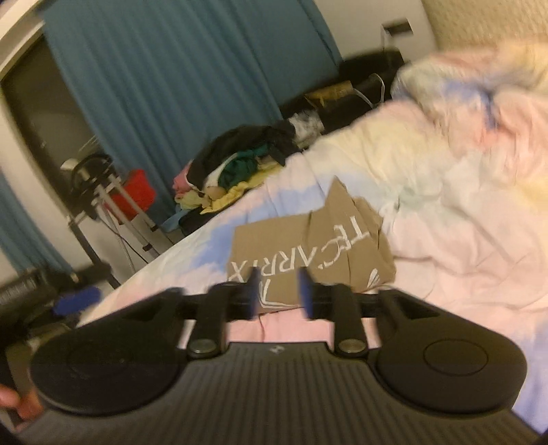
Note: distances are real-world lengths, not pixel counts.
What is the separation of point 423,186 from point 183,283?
0.54 metres

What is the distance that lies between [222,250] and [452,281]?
1.480ft

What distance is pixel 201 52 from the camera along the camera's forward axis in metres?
1.34

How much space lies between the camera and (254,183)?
1.23 meters

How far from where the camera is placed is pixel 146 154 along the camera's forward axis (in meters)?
1.40

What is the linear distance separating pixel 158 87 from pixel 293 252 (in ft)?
4.79

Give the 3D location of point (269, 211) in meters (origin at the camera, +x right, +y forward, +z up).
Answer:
(-0.021, 0.585, 0.004)

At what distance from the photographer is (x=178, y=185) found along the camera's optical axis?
137.8 centimetres

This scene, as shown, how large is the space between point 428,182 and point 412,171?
1.96 inches

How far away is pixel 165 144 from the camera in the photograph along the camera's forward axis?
1.44 meters

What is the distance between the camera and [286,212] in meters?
0.55

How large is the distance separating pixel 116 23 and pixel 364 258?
1850mm

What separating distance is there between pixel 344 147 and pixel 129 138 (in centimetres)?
132.9

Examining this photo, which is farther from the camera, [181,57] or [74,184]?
[181,57]

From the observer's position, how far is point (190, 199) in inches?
54.13

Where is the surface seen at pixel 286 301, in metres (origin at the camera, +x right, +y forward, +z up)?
(0.011, 0.354, -0.126)

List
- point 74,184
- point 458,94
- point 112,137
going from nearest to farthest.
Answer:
point 458,94 → point 74,184 → point 112,137

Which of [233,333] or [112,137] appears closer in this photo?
[233,333]

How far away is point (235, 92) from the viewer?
4.907 ft

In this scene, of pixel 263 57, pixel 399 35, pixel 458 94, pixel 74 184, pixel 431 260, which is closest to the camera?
pixel 431 260

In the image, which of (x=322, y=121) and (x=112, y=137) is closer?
(x=322, y=121)

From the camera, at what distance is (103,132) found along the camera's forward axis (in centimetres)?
121.2

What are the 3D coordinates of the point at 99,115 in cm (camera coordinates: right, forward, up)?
(-108.9, 118.4, 59.9)
